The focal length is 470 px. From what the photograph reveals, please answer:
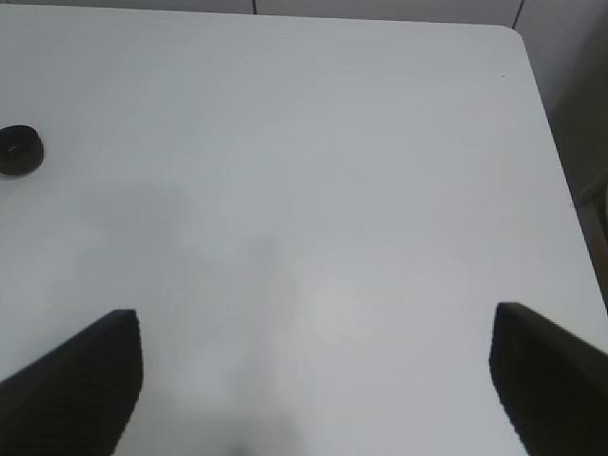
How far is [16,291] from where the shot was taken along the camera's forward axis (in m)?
0.421

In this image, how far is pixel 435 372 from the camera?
40.1 cm

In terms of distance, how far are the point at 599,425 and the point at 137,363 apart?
0.098 metres

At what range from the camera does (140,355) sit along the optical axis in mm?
120

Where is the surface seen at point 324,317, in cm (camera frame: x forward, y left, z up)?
(42.5, -1.8, -9.5)

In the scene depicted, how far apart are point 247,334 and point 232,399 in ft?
0.177

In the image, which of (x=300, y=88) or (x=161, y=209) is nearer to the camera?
(x=161, y=209)

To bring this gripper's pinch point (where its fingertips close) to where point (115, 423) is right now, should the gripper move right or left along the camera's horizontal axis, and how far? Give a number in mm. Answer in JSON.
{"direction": "left", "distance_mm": 42}

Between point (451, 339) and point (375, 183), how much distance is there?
0.611 ft

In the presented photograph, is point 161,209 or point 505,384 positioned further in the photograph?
point 161,209

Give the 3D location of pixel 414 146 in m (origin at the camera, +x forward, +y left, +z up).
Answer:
(0.568, -0.132, 0.078)

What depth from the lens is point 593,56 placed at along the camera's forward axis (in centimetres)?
79.0

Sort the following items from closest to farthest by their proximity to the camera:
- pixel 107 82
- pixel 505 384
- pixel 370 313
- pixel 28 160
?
pixel 505 384, pixel 370 313, pixel 28 160, pixel 107 82

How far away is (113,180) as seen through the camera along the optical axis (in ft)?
1.659

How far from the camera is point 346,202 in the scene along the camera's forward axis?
1.668 feet

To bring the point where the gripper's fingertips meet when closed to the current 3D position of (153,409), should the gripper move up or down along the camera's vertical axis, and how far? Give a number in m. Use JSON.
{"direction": "down", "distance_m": 0.121}

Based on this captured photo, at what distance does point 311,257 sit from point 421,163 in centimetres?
18.6

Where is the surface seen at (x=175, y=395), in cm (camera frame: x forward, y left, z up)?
(37.6, 10.1, -14.5)

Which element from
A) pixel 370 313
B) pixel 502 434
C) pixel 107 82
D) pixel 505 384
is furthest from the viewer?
pixel 107 82

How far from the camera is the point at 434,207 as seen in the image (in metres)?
0.511

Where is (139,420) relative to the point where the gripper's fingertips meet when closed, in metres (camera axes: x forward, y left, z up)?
(0.244, 0.125, -0.127)

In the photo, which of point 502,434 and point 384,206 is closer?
point 502,434

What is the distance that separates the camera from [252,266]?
452mm

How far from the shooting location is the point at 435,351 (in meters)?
0.413

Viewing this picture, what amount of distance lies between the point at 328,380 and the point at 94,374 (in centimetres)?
31.9

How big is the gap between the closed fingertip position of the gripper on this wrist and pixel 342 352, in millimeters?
301

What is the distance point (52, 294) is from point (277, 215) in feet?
0.713
